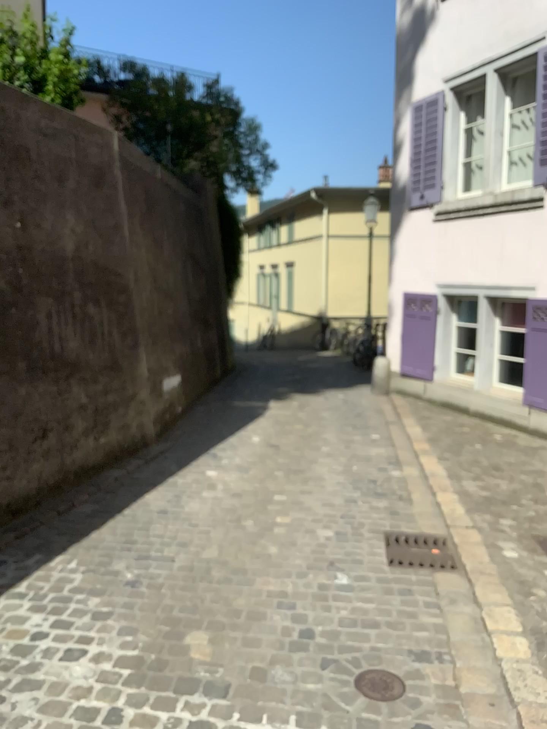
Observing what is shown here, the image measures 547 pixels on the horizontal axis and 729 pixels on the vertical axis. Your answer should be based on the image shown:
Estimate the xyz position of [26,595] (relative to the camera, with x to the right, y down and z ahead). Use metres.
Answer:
(-1.14, 1.07, 2.84)

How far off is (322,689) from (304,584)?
0.81 m

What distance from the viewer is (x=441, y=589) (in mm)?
2979

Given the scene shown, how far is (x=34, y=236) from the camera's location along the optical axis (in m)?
4.16

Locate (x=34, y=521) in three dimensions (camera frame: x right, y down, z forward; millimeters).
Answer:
(-1442, 952, 3709)

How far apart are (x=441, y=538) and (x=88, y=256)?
3257 mm

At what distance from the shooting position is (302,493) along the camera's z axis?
14.7 ft

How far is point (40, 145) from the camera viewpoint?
14.1 feet

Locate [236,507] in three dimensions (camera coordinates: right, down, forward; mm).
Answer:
(-253, 960, 4105)

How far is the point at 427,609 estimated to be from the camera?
2.78 metres

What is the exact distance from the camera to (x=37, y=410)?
4.03m

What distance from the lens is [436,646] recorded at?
249cm

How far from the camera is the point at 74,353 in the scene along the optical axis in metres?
4.51

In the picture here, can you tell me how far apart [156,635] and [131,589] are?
432mm

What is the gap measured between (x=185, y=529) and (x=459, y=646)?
5.70 ft

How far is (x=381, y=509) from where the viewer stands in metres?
4.14

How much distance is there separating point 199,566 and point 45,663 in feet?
3.19
